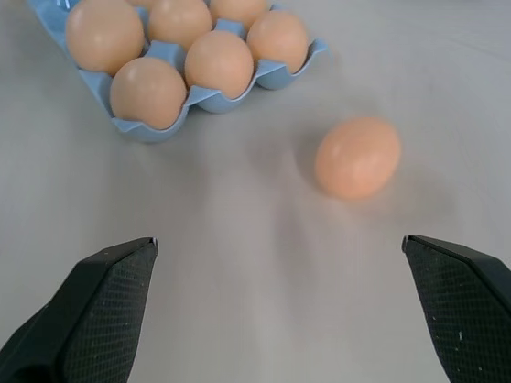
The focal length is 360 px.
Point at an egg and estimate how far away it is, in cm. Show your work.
Location: (359, 153)
Edge pixels: (316, 158), (399, 158)
Size in pixels = 399 - 316 = 83 px
Physical size: about 4.4 cm
Depth = focal length * physical size / size in pixels = 360 * 4.4 / 83 = 19.1 cm
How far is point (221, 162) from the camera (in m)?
0.219
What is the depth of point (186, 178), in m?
0.212
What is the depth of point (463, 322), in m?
0.074
